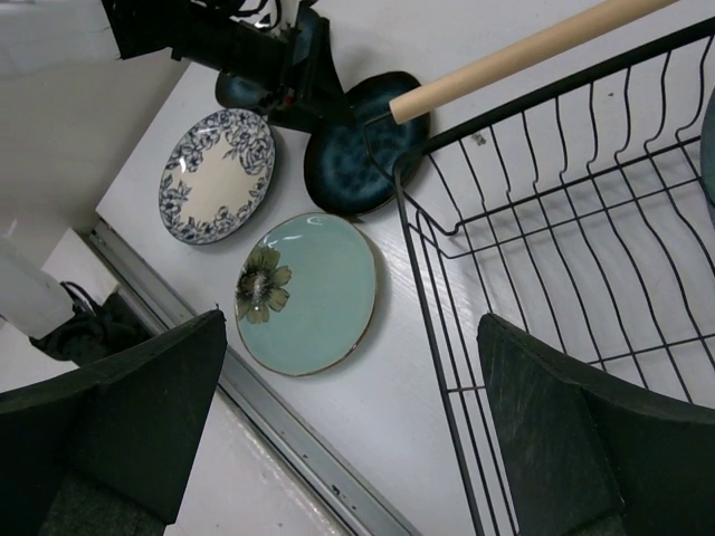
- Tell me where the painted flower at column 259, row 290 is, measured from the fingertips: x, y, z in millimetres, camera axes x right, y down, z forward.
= (-132, 15, 416)
